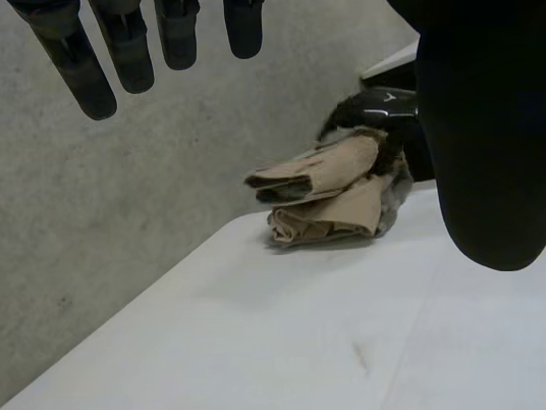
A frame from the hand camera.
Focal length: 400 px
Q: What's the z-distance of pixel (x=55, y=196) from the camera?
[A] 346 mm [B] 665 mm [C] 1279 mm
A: B
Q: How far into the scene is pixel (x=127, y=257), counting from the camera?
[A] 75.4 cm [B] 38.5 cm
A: A
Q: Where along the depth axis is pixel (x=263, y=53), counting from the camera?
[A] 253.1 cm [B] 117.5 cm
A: B
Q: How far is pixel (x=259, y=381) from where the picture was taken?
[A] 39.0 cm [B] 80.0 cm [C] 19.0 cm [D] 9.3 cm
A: A
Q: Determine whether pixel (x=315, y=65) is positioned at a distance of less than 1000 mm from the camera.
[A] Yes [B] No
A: B
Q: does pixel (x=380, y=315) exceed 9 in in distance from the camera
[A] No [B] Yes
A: B
